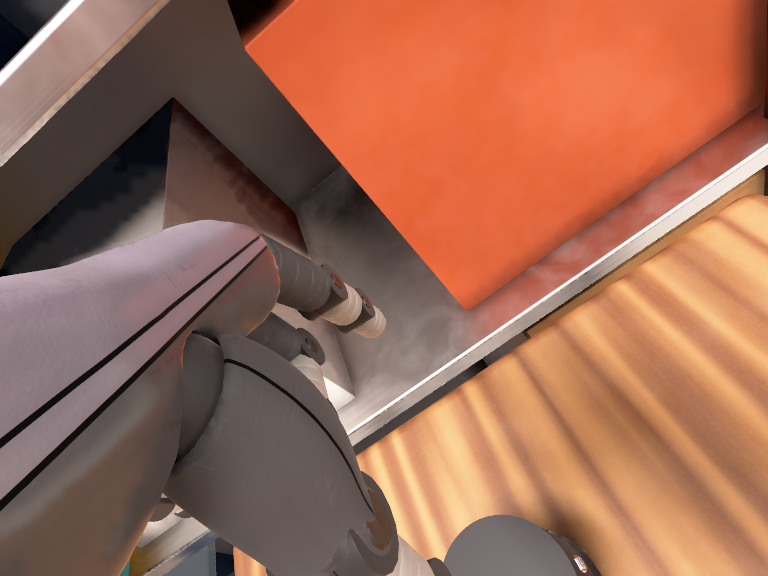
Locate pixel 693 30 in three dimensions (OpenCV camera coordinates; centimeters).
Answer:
(28.3, -23.6, 41.9)

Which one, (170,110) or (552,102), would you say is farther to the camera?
(170,110)

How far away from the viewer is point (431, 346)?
574mm

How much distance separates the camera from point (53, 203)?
0.815 m

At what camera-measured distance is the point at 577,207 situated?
516mm

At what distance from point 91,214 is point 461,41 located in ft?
1.764

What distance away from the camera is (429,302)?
0.615 metres

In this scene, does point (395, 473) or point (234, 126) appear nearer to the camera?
point (395, 473)

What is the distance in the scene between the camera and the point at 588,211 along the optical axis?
52.6 cm

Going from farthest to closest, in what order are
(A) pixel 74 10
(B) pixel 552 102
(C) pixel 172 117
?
(C) pixel 172 117
(B) pixel 552 102
(A) pixel 74 10

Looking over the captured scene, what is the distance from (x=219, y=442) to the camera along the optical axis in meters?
0.070

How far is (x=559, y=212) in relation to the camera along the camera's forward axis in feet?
1.681

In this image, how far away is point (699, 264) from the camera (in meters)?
0.336

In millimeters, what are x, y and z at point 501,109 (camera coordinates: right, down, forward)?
(105, -160, 409)

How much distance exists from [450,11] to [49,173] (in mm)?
762

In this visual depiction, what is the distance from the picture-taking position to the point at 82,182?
76.7 cm

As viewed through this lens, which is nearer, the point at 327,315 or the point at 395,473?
the point at 327,315

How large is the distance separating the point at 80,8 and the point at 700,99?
541 millimetres

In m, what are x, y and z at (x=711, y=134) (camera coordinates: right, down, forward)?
(0.365, -0.171, 0.509)

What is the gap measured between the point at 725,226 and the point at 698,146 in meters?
0.230

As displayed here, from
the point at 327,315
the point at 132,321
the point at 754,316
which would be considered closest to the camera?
the point at 132,321

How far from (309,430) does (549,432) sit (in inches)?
11.63

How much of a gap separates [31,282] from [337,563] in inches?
2.73
